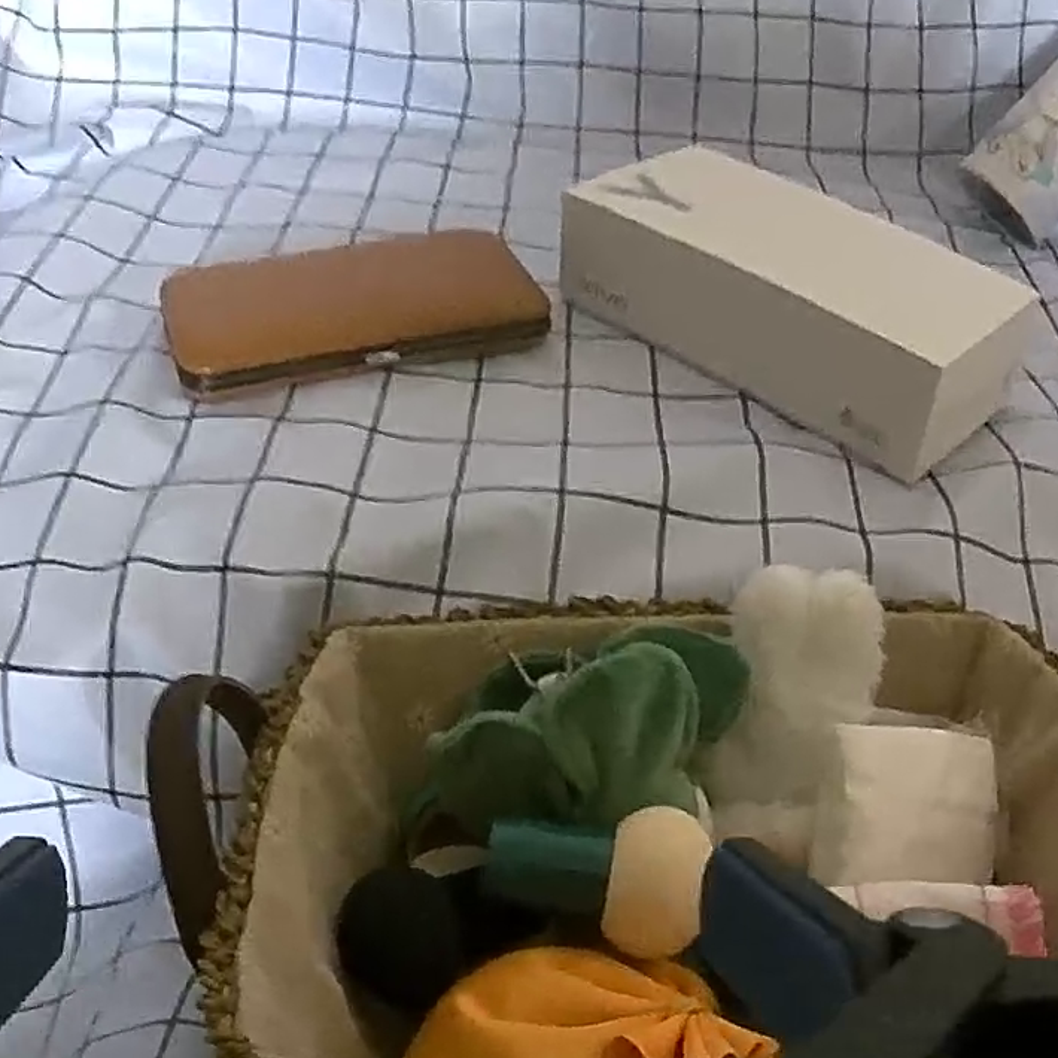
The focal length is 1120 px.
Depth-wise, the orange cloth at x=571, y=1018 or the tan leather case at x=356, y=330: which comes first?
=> The orange cloth.
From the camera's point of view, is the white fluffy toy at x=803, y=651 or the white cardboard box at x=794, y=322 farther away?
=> The white cardboard box.
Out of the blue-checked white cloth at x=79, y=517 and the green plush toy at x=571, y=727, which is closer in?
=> The green plush toy.
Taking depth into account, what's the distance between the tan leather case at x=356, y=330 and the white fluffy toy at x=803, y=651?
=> 207 millimetres.
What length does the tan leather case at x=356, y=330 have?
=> 148 millimetres.
